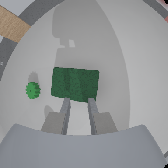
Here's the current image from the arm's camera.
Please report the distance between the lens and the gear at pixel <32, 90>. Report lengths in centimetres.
15.8 cm
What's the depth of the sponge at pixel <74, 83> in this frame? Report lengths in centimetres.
12.5 cm
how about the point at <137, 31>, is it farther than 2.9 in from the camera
yep
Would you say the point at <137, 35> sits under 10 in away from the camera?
yep
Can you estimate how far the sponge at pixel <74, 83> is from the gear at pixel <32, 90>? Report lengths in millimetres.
122 mm
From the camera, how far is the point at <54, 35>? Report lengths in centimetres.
16.8 cm
